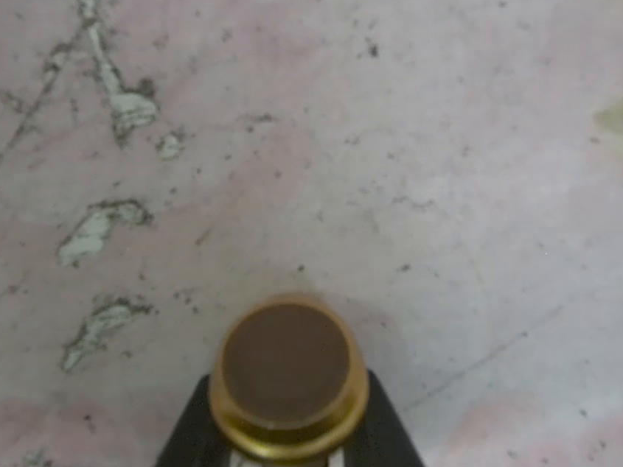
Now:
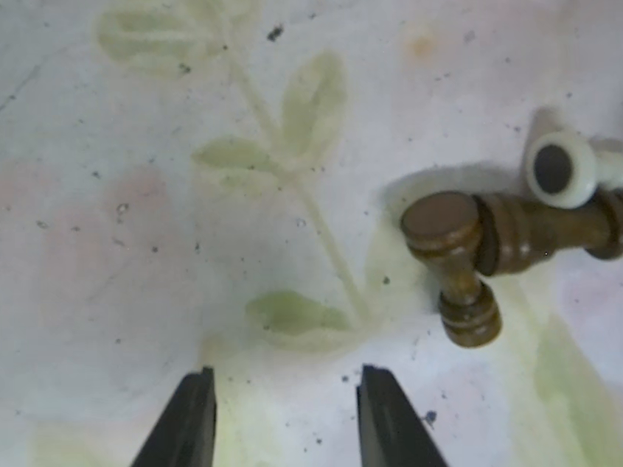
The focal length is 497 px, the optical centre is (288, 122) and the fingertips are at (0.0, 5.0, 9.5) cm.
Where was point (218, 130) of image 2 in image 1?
out of view
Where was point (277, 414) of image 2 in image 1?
out of view
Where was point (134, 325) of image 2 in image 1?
out of view
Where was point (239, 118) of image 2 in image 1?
out of view
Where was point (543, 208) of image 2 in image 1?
out of view
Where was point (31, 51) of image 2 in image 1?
[558, 292]
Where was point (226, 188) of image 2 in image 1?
out of view
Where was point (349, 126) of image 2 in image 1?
out of view
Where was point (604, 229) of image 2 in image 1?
out of view
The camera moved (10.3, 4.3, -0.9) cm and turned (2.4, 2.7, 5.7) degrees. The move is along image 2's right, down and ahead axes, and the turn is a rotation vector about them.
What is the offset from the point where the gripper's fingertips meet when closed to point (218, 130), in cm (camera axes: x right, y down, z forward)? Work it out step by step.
In image 1: out of view, so can't triangulate
Depth by eye ≈ 11.0 cm
Right of the camera = (x − centre x) × depth ÷ focal length = (218 − 288) × 11.0 ÷ 497 = -1.5 cm
Down from the camera = (y − centre y) × depth ÷ focal length = (130 − 122) × 11.0 ÷ 497 = 0.2 cm
Offset = (right, down, depth) − fingertips = (-1.5, 0.2, 11.0) − (0.0, 5.0, 9.5) = (-1.5, -4.8, 1.5) cm
Between the fingers? no
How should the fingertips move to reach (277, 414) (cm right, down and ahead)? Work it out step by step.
In image 1: out of view, so can't triangulate
Depth by eye ≈ 12.6 cm
Right of the camera ≈ -0.3 cm
Down from the camera ≈ 7.0 cm
Offset = (right, down, depth) − fingertips = (-0.3, 7.0, 12.6) − (0.0, 5.0, 9.5) = (-0.3, 2.0, 3.1) cm
Between the fingers? no
